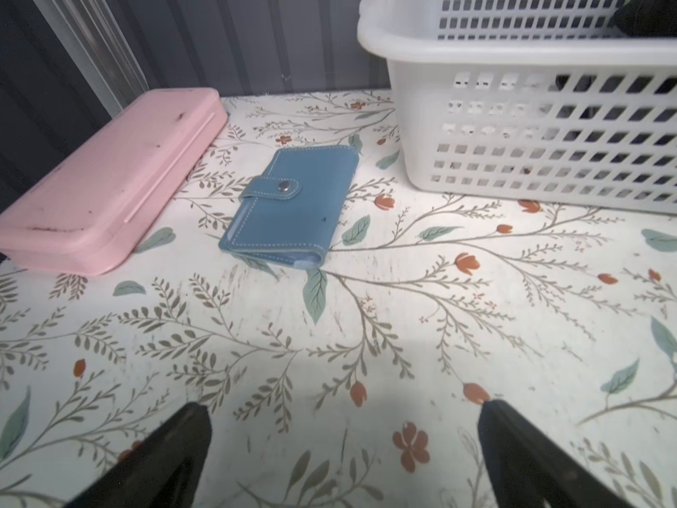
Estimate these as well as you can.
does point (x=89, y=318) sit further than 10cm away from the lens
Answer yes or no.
yes
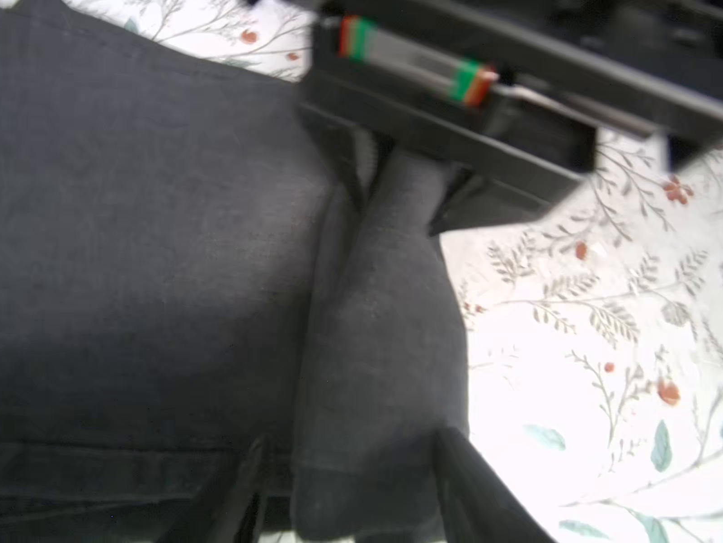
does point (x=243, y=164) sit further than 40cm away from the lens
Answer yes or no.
no
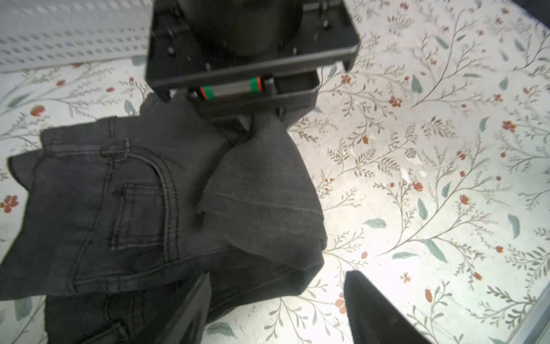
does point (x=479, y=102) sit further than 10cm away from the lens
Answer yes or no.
yes
